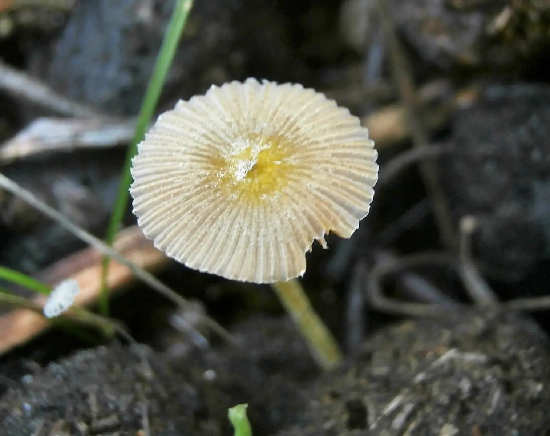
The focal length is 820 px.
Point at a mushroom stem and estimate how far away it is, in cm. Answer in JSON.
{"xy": [308, 323], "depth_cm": 9.5}
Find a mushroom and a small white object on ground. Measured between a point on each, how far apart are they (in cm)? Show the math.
Mushroom: pixel (255, 186), depth ≈ 7.8 cm
Small white object on ground: pixel (61, 298), depth ≈ 8.7 cm
Gap across the image ≈ 2.4 cm
Depth gap = 8.7 − 7.8 = 0.9 cm
Total distance = √(gap across the image² + depth gap²) = √(2.4² + 0.9²) = 2.6 cm
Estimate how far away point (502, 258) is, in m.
0.105
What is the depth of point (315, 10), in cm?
13.0
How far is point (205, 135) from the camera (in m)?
0.081
